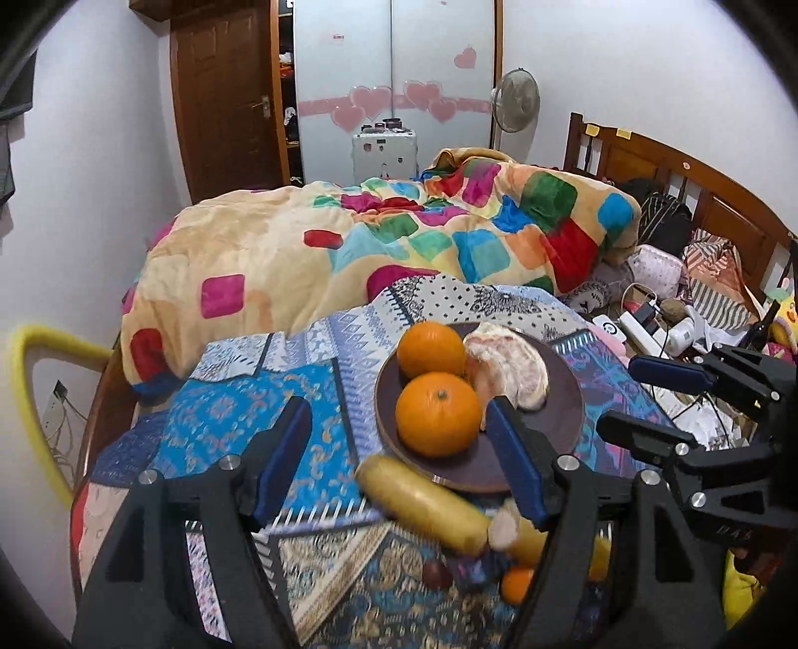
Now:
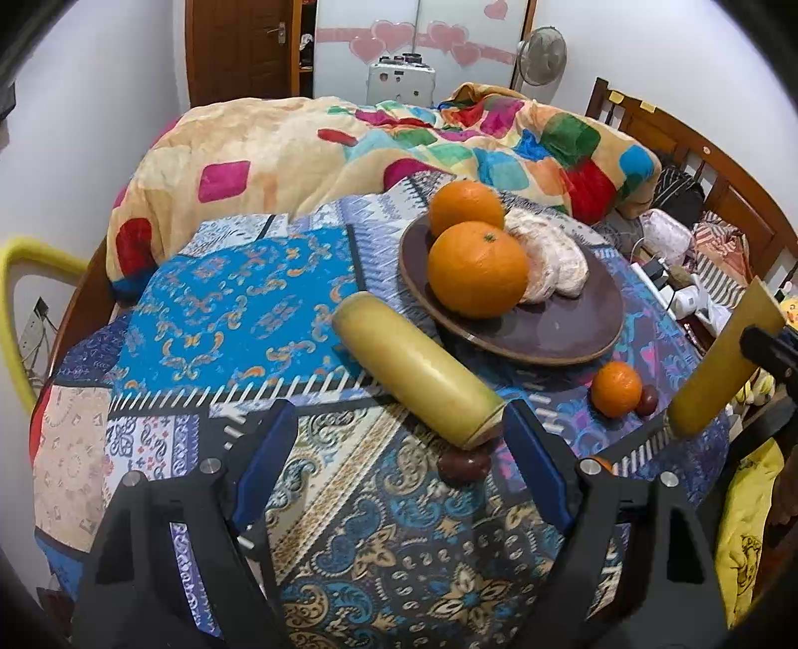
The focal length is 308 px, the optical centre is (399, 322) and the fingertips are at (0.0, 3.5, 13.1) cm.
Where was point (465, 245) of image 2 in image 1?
[419, 408]
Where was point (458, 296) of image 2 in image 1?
[421, 445]
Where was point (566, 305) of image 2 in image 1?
[529, 420]
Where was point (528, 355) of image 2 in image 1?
[486, 486]
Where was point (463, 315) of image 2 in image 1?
[427, 456]
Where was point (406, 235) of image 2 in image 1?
[381, 376]
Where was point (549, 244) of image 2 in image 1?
[509, 368]
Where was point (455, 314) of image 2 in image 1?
[420, 456]
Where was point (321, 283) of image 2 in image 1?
[315, 425]
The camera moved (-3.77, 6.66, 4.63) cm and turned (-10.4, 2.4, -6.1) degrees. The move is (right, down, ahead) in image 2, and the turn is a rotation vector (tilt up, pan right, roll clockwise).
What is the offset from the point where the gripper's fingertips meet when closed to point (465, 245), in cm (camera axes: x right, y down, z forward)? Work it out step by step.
Match in image 1: (419, 408)
Lens distortion: small
With the camera's turn undone = (419, 408) rotated by (10.4, -2.4, 6.1) degrees = (400, 351)
Shift in y = 351 - 245 = 106 px
Pixels from centre = 351 - 322 = 29 px
Depth = (focal length * move down - pixels from centre * move ahead) / shift = (308 * 6.66 - 29 * 4.63) / 106 = (2051.28 - 134.27) / 106 = 1917.01 / 106 = 18.1 cm
Right of the camera ≈ 4.0 cm
Down from the camera ≈ -4.7 cm
Offset = (right, down, depth) - fingertips = (4.0, -4.7, 18.1) - (0.0, 3.5, 13.1) = (4.0, -8.2, 5.0) cm
Between the fingers? no
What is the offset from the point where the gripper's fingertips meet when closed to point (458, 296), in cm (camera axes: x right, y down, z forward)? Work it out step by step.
Match in image 1: (421, 445)
Lens distortion: too large to triangulate
Estimated depth ≈ 18.0 cm
Right of the camera = (x - centre x) * depth / focal length = (458 - 399) * 18.0 / 308 = 3.4 cm
Down from the camera = (y - centre y) * depth / focal length = (296 - 322) * 18.0 / 308 = -1.5 cm
Offset = (right, down, depth) - fingertips = (3.4, -1.5, 18.0) - (0.0, 3.5, 13.1) = (3.4, -5.0, 4.9) cm
Between the fingers? no
